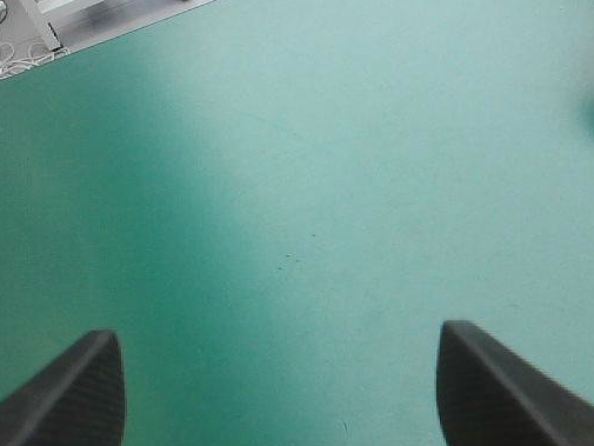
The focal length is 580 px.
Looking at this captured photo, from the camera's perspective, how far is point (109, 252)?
0.52 meters

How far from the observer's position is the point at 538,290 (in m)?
0.42

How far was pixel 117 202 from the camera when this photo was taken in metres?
0.56

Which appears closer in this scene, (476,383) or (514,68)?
(476,383)

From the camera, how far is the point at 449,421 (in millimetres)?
114

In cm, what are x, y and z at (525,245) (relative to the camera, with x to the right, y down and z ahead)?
(17.1, 1.7, 44.7)

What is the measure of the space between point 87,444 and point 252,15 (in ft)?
2.18

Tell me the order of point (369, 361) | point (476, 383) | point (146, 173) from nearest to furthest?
point (476, 383), point (369, 361), point (146, 173)

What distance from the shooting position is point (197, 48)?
26.86 inches

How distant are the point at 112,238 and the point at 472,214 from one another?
0.32 metres

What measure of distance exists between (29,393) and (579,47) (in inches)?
23.30

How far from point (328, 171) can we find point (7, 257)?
311mm

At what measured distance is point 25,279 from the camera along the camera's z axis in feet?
1.71

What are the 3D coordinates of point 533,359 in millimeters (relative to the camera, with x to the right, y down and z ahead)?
(156, 90, 396)

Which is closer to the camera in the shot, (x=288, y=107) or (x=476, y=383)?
(x=476, y=383)

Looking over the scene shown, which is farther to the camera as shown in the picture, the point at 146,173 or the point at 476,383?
the point at 146,173

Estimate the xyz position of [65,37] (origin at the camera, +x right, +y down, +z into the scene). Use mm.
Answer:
(-882, -709, 2184)

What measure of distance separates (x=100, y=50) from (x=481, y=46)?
452mm

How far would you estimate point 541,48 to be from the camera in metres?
0.57

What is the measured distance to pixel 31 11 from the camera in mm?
2068

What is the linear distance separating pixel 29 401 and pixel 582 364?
1.247 feet

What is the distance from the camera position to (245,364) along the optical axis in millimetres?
431

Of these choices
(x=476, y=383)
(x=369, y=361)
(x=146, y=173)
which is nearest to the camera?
(x=476, y=383)
